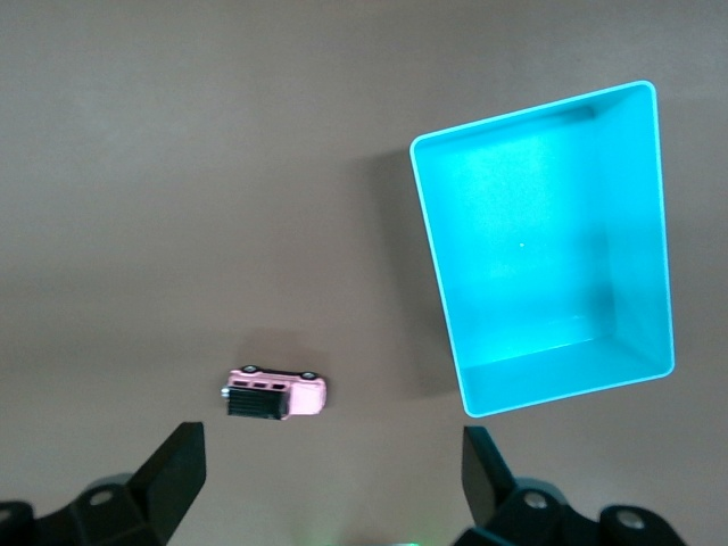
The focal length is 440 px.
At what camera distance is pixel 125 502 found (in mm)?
107

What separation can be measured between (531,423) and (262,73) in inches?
22.84

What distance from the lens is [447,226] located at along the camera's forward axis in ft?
1.801

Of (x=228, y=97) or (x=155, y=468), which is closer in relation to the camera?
(x=155, y=468)

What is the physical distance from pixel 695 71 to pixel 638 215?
0.190 m

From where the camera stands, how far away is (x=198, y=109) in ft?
1.694

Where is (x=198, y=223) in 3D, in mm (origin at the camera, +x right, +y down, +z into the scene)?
(-211, -64, 550)

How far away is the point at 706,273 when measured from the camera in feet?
1.853

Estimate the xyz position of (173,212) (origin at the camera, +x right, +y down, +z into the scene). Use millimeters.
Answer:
(-241, -78, 547)

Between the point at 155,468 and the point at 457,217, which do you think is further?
the point at 457,217

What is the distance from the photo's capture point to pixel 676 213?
1.791 ft

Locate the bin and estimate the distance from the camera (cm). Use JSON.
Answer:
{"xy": [547, 226], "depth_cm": 54.9}

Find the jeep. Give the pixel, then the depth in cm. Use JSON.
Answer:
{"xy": [276, 393], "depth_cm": 54.9}

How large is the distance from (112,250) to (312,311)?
267 mm

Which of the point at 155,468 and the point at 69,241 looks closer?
the point at 155,468

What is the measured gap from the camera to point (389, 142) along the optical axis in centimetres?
52.6

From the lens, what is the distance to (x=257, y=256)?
1.840ft

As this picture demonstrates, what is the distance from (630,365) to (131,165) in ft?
2.113

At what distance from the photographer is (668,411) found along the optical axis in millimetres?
615
